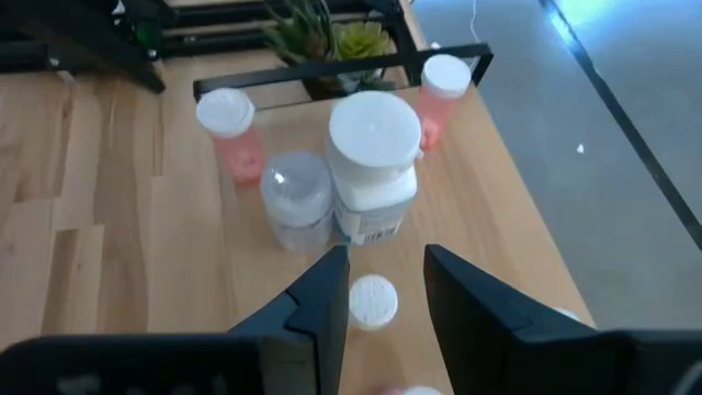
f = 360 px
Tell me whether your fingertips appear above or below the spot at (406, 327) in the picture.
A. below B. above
B
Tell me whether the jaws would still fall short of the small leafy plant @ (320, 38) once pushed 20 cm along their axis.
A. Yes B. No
A
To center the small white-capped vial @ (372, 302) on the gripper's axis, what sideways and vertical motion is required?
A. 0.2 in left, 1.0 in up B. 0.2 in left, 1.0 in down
B
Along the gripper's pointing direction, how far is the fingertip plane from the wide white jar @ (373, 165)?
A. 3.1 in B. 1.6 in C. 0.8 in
B
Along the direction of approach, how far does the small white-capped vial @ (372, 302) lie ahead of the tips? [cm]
1.2 cm
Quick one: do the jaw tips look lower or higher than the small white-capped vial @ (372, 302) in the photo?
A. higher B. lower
A
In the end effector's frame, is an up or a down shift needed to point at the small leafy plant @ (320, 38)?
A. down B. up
B
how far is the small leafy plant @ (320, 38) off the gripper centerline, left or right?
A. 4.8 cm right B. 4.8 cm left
B
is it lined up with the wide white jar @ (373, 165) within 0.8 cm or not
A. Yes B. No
B
